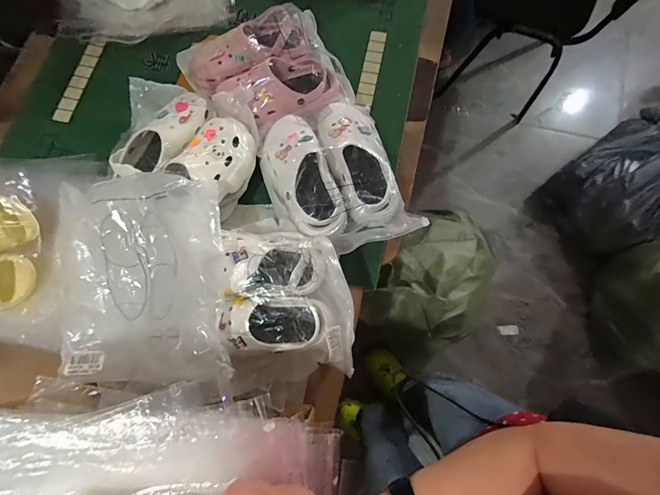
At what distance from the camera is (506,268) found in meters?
1.497

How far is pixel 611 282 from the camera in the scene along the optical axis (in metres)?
1.256

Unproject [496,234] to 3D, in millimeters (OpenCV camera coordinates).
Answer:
(757, -60, 1523)

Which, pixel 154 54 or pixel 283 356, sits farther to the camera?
pixel 154 54

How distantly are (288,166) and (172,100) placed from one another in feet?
0.981

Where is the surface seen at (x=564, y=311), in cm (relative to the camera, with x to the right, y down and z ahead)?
(99.7, 27.4, 142.4)

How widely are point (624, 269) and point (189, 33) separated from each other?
5.180 ft

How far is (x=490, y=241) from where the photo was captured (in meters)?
1.507

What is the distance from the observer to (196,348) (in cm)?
53.9

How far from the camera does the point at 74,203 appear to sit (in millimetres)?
619

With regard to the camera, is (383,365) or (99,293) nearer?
(99,293)

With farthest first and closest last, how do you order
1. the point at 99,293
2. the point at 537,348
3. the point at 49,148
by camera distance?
the point at 537,348
the point at 49,148
the point at 99,293

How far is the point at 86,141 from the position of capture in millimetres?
783

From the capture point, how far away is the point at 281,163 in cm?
65.0

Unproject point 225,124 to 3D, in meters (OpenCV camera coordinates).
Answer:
(-0.205, -0.242, 0.660)

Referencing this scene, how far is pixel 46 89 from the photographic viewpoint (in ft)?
2.633

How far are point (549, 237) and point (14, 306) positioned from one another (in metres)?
1.862

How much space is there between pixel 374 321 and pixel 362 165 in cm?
52.9

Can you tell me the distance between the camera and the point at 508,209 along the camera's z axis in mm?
1550

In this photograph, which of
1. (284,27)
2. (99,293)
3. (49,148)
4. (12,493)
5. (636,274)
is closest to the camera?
(12,493)

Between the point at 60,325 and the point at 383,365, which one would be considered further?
the point at 383,365

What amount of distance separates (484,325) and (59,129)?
1.546 meters

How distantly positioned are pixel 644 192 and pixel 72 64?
2.004 meters
